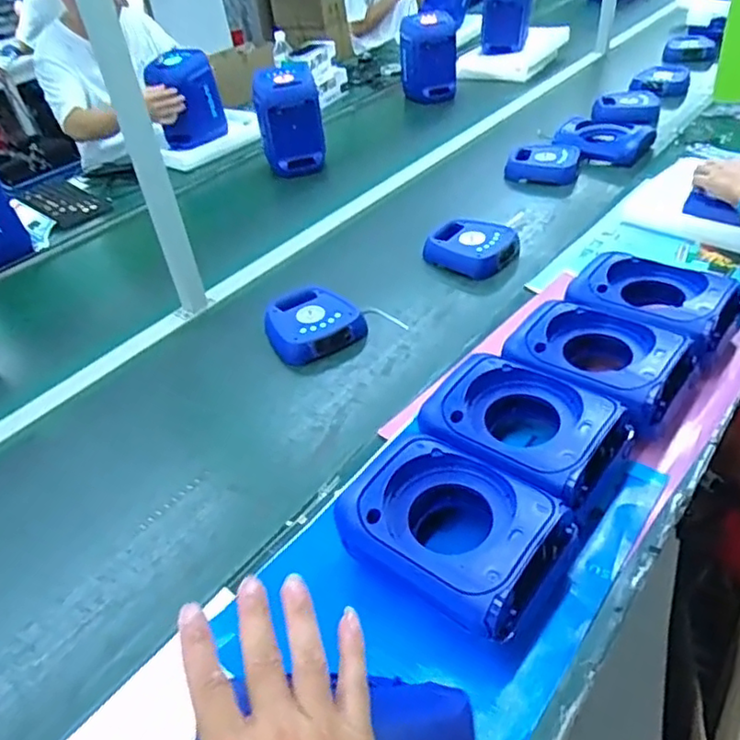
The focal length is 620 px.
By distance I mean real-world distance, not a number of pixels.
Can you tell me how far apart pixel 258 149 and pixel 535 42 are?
3.118ft

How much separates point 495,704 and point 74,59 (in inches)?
68.38

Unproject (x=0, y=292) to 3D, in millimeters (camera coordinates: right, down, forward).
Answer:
(-740, -155, 1238)

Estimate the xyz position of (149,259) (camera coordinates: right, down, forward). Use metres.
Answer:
(-0.496, -0.248, 1.393)

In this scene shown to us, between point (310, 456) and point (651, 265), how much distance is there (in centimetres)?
60.6

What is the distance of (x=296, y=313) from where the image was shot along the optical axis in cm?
108.9

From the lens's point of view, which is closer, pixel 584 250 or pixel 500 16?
pixel 584 250

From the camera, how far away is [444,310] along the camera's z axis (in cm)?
112.2

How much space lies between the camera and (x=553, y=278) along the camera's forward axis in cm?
111.4

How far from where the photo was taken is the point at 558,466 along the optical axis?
707 mm

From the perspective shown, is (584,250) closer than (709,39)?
Yes

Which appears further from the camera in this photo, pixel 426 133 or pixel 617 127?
pixel 426 133

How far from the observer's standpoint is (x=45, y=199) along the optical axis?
150.3 cm

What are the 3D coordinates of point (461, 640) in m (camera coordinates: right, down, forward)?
(0.096, 0.283, 0.650)

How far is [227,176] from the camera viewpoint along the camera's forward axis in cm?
166.2

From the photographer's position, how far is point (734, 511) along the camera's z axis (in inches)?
53.58

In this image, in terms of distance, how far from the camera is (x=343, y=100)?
1878 mm

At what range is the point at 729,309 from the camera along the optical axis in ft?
2.92

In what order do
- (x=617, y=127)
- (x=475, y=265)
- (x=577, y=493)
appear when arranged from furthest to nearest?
(x=617, y=127) > (x=475, y=265) > (x=577, y=493)

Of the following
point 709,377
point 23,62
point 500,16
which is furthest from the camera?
point 23,62

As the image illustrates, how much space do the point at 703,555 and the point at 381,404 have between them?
86.1cm

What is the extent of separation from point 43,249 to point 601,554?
4.242ft

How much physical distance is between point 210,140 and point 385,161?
1.693 ft
